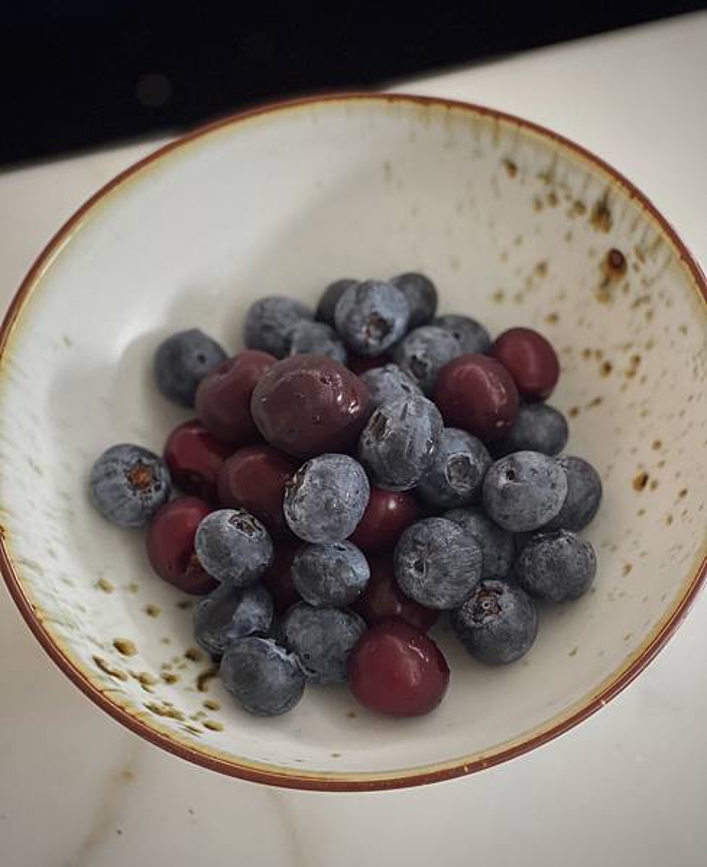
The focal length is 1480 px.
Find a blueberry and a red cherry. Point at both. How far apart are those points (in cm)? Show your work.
Blueberry: at (401, 441), depth ~ 24.8 cm
Red cherry: at (310, 406), depth ~ 25.1 cm
Difference in the image plane ~ 1.6 cm
Depth difference = 25.1 - 24.8 = 0.3 cm
Total distance = sqrt(difference in the image plane**2 + depth difference**2) = sqrt(1.6**2 + 0.3**2) = 1.6 cm
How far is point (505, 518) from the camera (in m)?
0.255
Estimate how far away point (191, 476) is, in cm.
27.4
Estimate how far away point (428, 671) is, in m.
0.245
